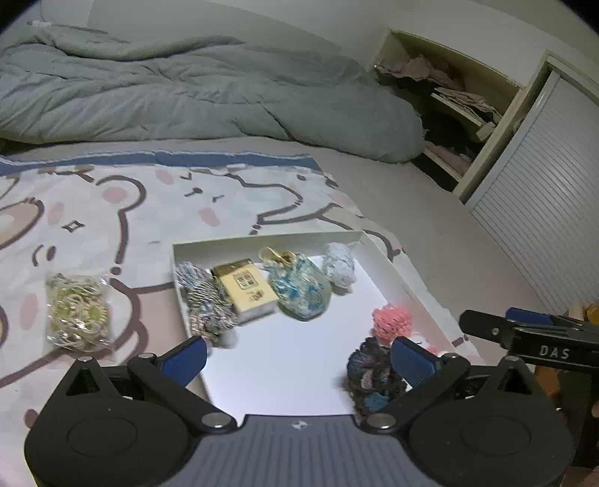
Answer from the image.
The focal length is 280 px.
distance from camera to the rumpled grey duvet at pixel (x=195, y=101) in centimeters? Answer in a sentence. The camera is separated from the rumpled grey duvet at pixel (x=195, y=101) by 58.7 centimeters.
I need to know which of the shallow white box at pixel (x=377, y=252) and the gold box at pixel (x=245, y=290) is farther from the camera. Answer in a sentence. As for the shallow white box at pixel (x=377, y=252) and the gold box at pixel (x=245, y=290), the farther away is the shallow white box.
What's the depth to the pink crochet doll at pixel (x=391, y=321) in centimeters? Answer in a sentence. From the look of it, the pink crochet doll at pixel (x=391, y=321) is 35.0 centimeters from the camera.
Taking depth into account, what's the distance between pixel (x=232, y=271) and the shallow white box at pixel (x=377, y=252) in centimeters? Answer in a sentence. The real-world distance between pixel (x=232, y=271) and the shallow white box at pixel (x=377, y=252) is approximately 24.2 centimeters.
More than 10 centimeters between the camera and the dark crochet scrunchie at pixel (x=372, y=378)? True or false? true
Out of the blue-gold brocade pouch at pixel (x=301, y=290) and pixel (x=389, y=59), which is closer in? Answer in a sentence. The blue-gold brocade pouch at pixel (x=301, y=290) and pixel (x=389, y=59) differ in depth, and the closer of them is the blue-gold brocade pouch at pixel (x=301, y=290).
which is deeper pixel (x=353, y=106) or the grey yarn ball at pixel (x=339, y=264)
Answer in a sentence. Comparing how far pixel (x=353, y=106) and the grey yarn ball at pixel (x=339, y=264) are from the camera, the farther is pixel (x=353, y=106).
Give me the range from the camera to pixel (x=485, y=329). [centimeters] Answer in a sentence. The z-distance from the camera to pixel (x=485, y=329) is 17.4 centimeters.
